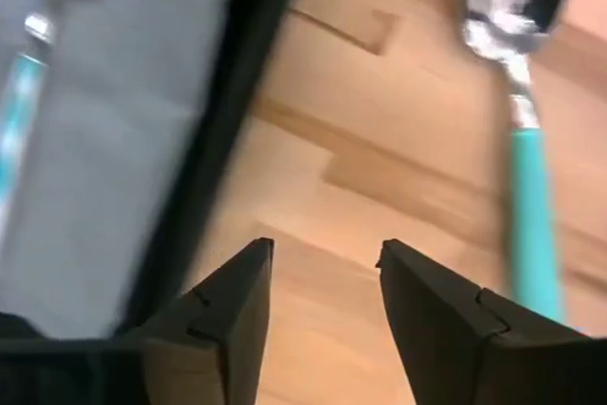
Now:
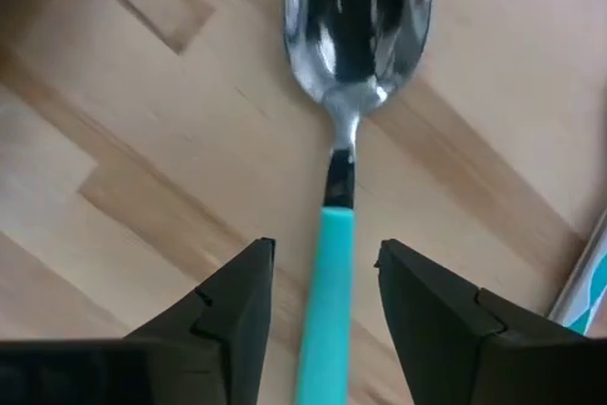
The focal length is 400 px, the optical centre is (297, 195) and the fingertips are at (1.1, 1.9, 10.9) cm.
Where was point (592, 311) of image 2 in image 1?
out of view
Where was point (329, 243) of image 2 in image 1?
[522, 158]
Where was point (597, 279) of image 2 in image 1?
out of view
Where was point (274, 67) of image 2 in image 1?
[450, 46]
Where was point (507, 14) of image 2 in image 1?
out of view
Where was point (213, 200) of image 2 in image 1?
[421, 154]
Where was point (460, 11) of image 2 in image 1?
out of view
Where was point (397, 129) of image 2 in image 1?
[555, 61]
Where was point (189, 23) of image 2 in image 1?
[382, 32]
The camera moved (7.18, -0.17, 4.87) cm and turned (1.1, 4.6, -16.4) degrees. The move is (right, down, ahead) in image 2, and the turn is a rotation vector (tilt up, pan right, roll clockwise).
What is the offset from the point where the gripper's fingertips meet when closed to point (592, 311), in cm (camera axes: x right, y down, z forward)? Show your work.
Match in image 1: out of view, so can't triangulate
Estimated depth ≈ 13.3 cm
Right of the camera ≈ 10.0 cm
Down from the camera ≈ 3.9 cm
Offset = (right, down, depth) − fingertips = (10.0, 3.9, 13.3) − (1.1, 1.9, 10.9) = (8.9, 2.0, 2.4) cm
Between the fingers? no
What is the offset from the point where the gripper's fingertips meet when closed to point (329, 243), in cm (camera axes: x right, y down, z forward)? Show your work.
Match in image 1: (522, 158)
Lens distortion: small
Corrected for the turn = (522, 158) rotated by (-1.1, -4.6, 16.4) degrees = (482, 225)
Shift in x = 482 − 329 = 153 px
Pixels from centre = 482 − 297 = 185 px
Depth = (focal length × move right − pixels from centre × move ahead) / shift = (400 × 7.18 − 185 × 4.87) / 153 = (2872 − 900.95) / 153 = 1971.05 / 153 = 12.9 cm
Right of the camera = (x − centre x) × depth / focal length = (329 − 297) × 12.9 / 400 = 1.0 cm
Down from the camera = (y − centre y) × depth / focal length = (243 − 195) × 12.9 / 400 = 1.5 cm
Offset = (right, down, depth) − fingertips = (1.0, 1.5, 12.9) − (1.1, 1.9, 10.9) = (-0.1, -0.4, 2.0) cm
Between the fingers? no
